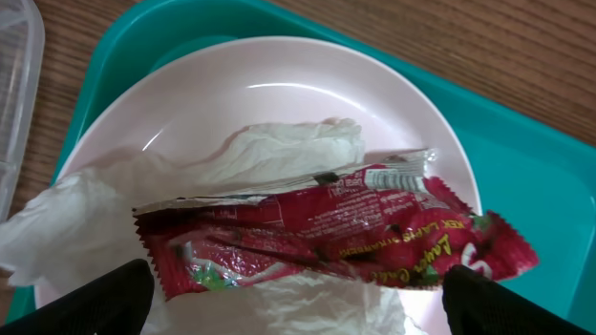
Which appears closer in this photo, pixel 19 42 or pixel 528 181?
pixel 19 42

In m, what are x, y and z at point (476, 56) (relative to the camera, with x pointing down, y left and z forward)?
(-0.062, -0.099, 0.170)

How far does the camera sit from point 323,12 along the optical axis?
0.489 feet

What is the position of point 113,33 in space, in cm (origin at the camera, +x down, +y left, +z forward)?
(-5.0, 6.9, 11.5)

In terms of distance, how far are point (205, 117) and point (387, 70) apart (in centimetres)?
8.0

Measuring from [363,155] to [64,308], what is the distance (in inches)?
4.82

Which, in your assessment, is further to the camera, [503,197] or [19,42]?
[503,197]

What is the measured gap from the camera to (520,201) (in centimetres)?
18.1

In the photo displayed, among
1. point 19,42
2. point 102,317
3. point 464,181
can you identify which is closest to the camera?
point 102,317

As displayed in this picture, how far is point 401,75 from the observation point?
0.13m

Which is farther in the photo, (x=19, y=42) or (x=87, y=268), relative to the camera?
(x=19, y=42)

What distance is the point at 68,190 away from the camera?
0.10 meters

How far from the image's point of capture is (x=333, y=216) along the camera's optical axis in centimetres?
11.7

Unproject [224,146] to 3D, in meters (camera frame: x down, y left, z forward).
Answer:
(-0.009, 0.032, 0.138)

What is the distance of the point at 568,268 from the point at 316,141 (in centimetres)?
18.7

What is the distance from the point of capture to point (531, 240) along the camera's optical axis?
18.5 cm

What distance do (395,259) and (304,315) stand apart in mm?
40

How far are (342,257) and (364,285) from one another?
0.064 ft

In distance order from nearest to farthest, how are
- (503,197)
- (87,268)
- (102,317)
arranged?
(102,317) → (87,268) → (503,197)

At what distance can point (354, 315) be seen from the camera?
12.0cm

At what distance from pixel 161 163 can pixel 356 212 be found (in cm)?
8.2

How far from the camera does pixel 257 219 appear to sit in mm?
112

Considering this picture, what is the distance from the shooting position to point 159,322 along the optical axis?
10.2 centimetres
